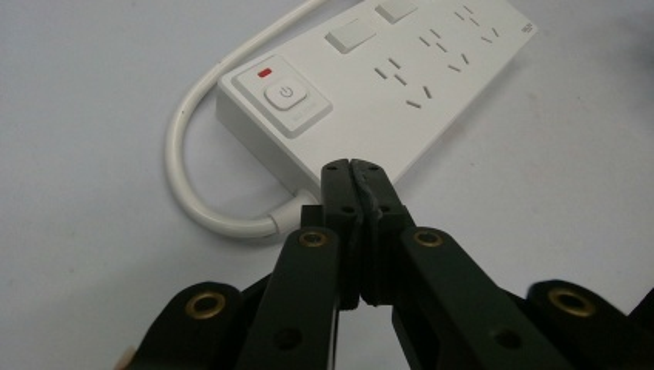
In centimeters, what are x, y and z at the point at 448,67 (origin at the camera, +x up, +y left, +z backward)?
(6.6, -6.8, -18.7)

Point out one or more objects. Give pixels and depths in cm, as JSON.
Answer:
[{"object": "switch", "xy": [284, 96], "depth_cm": 14.5}]

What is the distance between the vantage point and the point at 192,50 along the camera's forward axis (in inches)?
6.90

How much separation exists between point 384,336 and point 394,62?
134 millimetres

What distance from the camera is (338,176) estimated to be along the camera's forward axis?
0.332ft

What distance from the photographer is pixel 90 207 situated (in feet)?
0.431

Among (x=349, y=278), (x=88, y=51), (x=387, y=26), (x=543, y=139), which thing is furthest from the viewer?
(x=543, y=139)

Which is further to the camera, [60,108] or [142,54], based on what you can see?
[142,54]

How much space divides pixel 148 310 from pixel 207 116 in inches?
3.50

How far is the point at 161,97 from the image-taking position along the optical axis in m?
0.159

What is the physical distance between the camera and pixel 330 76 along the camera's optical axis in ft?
0.527

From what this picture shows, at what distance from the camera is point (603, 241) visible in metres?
0.203

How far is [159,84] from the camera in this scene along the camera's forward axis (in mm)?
162

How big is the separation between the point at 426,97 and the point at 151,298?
0.504ft

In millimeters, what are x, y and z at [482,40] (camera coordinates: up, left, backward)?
(90, -96, -207)

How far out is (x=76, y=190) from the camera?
0.132 m

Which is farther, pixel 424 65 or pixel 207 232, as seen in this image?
pixel 424 65

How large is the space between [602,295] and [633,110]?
180 millimetres
